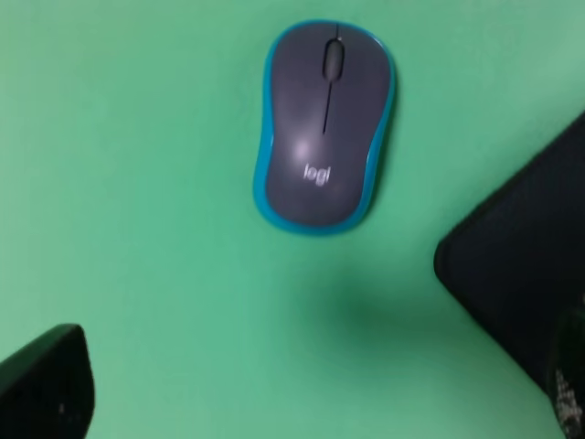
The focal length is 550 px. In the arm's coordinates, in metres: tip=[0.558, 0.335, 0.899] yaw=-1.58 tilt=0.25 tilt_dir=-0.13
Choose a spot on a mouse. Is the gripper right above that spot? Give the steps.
Mouse: pixel (330, 77)
Where the gripper would land: (292, 231)
Gap right in the image ~ 0.016 m
Gap up in the image ~ 0.073 m
Image right, in the arm's axes = (cos(yaw), sin(yaw)) = (cos(-1.58), sin(-1.58)) = (-0.009, -1.000)
Image up, in the arm's axes = (-sin(yaw), cos(yaw)) = (1.000, -0.009)
Move = gap right * image right + gap up * image up = 0.016 * (-0.009, -1.000) + 0.073 * (1.000, -0.009) = (0.073, -0.017) m
New position = tip + move = (0.558, 0.335) + (0.073, -0.017) = (0.631, 0.318) m
Distance to move = sqrt(0.073**2 + (-0.017)**2) = 0.075 m
Lined up (within 0.02 m)? 0.075 >= 0.02, so no
